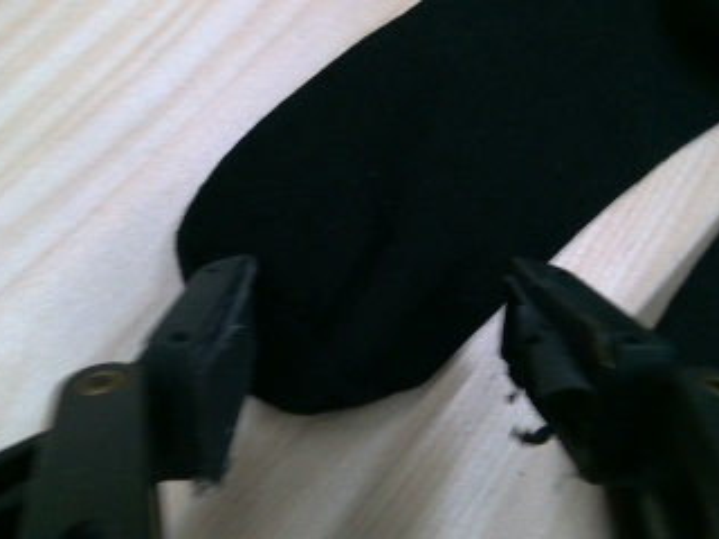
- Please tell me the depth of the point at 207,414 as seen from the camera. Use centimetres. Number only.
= 6.8
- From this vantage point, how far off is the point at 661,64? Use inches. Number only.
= 5.8
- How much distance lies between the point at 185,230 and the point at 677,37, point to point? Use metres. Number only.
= 0.155
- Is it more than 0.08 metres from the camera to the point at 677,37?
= yes
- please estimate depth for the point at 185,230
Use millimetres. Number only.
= 111
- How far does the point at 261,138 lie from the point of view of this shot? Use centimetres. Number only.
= 11.5
